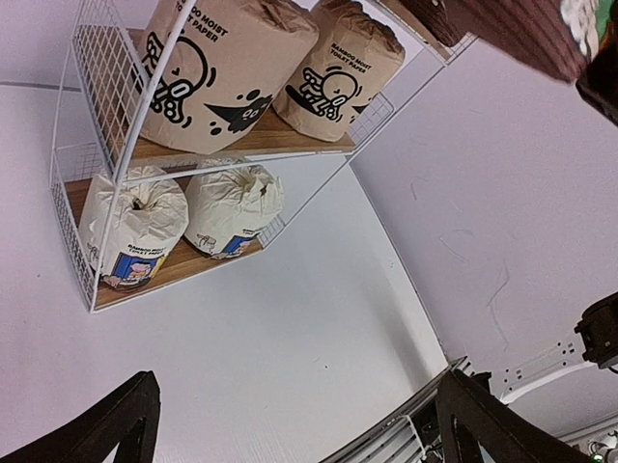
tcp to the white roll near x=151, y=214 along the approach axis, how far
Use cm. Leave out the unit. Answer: 23.2
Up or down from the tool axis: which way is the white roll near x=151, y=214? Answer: down
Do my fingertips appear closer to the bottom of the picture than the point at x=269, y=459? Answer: no
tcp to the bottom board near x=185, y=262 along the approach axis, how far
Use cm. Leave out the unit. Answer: 31.6
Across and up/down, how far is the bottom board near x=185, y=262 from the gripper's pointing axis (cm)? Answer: 16.1 to the left, then 14.9 down
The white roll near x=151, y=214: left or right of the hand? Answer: left
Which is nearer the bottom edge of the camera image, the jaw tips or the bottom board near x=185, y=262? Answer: the jaw tips
